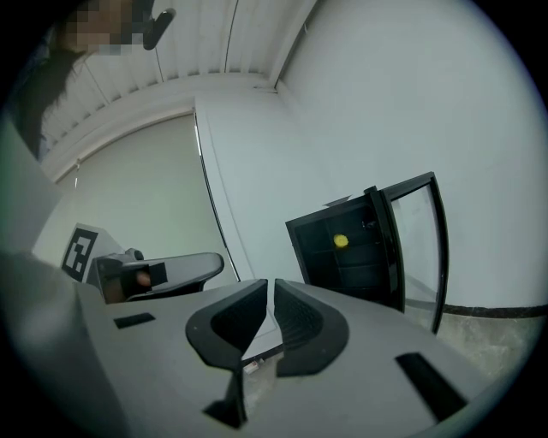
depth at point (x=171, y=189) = 95.3 cm.
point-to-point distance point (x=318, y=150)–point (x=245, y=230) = 100.1 cm.
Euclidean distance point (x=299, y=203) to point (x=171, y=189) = 112.7 cm.
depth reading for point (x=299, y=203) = 107.1 cm.
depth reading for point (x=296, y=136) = 122.1 cm.
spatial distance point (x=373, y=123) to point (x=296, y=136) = 75.4 cm.
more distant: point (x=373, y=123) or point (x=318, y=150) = Point (x=318, y=150).
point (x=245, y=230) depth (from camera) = 89.4 cm.
